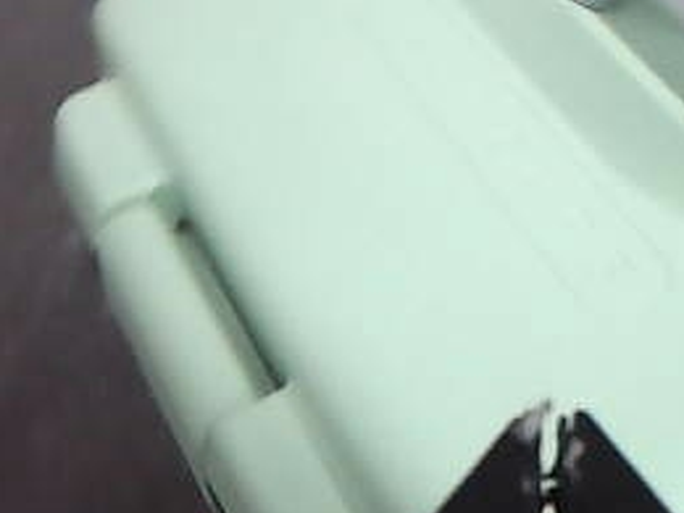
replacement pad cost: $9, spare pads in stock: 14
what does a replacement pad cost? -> $9
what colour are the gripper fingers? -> Black
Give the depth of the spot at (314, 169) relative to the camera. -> 34.5 cm
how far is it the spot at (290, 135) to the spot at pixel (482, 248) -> 7.0 cm
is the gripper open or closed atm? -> Closed, or very nearly
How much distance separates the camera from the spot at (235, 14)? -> 39.2 cm
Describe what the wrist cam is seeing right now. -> A smooth, pale mint-green object with rounded edges fills most of the view, with a hinge-like or handle-like part along its left side. A dark, blurry surface shows on the left, and the gripper tips poke in at the bottom right.
